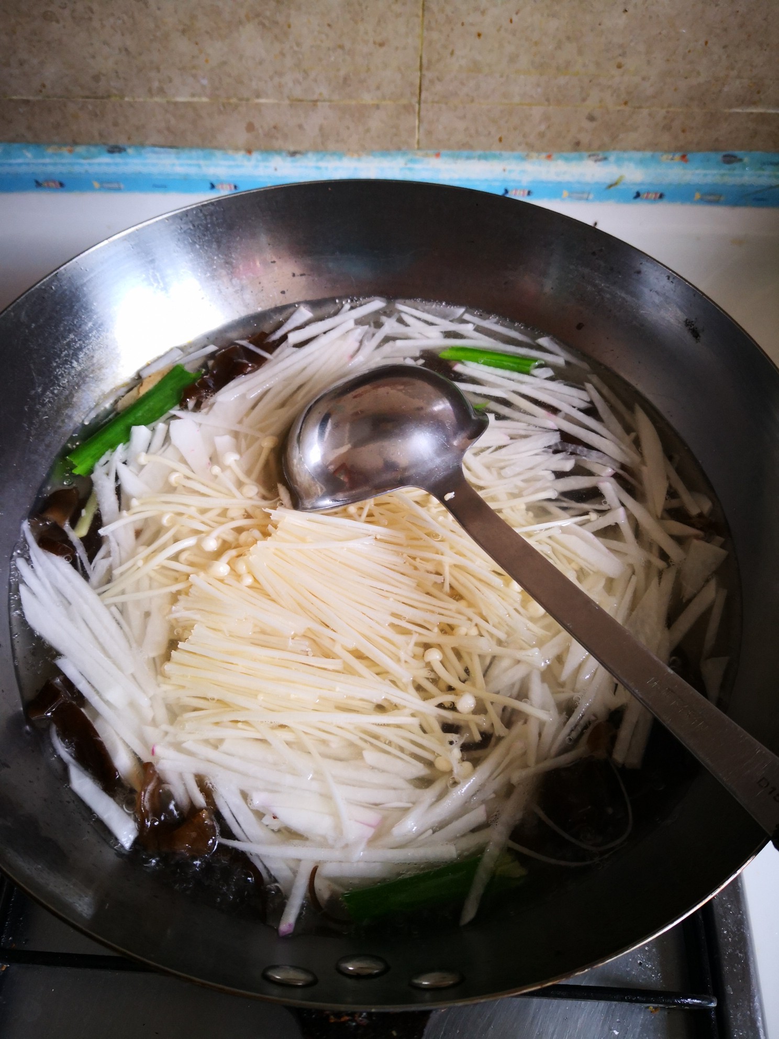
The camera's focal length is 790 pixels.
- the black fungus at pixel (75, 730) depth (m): 0.319
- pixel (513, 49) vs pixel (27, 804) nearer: pixel (27, 804)
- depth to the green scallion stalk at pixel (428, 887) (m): 0.295
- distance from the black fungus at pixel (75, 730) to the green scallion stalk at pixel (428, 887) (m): 0.153
